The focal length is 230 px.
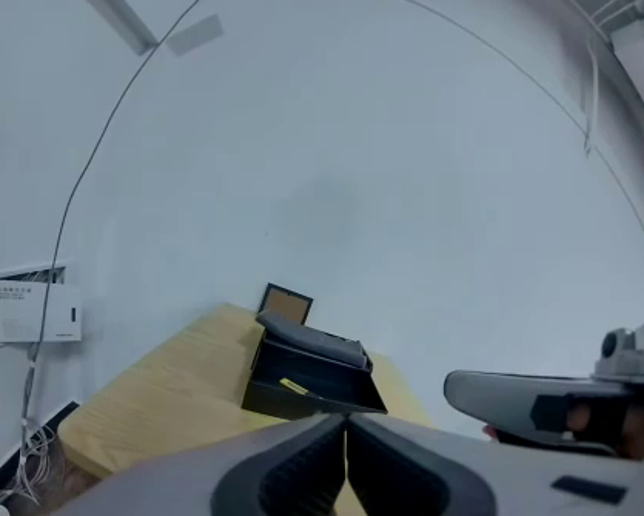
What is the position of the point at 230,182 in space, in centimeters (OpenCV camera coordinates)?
(-28.1, -23.6, 69.6)

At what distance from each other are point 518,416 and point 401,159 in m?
0.772

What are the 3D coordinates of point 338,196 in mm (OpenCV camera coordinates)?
(48, -191, 716)

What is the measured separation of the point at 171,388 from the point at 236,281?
1.456 ft

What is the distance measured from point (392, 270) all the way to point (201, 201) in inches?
25.29

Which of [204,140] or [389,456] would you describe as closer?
[389,456]

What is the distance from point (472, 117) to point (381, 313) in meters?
0.802

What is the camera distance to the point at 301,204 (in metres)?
0.711

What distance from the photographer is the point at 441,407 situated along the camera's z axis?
0.765m

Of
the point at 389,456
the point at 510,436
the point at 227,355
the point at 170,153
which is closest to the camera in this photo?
the point at 389,456

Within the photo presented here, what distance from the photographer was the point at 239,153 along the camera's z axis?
69.4cm

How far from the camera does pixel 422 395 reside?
0.757m

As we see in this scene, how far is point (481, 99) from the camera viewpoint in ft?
2.355

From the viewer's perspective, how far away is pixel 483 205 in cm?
73.5

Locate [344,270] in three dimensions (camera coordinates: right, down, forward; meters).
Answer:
(0.070, 0.038, 0.726)

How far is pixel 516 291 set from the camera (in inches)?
29.78

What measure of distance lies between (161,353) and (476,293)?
3.129 ft

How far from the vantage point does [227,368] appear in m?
0.386

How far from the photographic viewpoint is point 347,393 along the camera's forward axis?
1.431 ft

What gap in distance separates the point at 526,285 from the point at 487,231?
31.5 cm

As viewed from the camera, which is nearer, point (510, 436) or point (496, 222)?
point (510, 436)

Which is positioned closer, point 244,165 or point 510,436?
point 510,436

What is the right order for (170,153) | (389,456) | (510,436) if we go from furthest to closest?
(170,153) → (510,436) → (389,456)
